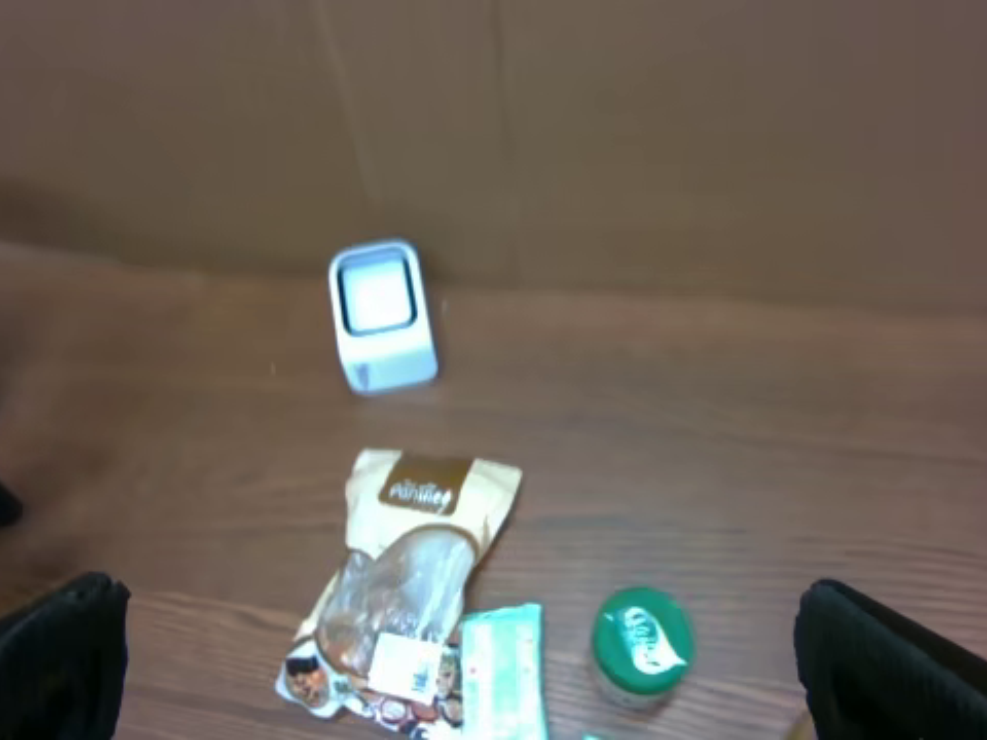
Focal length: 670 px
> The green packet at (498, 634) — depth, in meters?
Roughly 0.505 meters.
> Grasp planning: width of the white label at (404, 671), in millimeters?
Around 49 millimeters across.
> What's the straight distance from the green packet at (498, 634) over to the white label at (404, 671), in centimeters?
Looks like 7.5 centimeters.
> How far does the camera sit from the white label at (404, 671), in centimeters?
Close to 48.3 centimeters.
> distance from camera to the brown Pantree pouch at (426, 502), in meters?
0.563 meters, roughly.
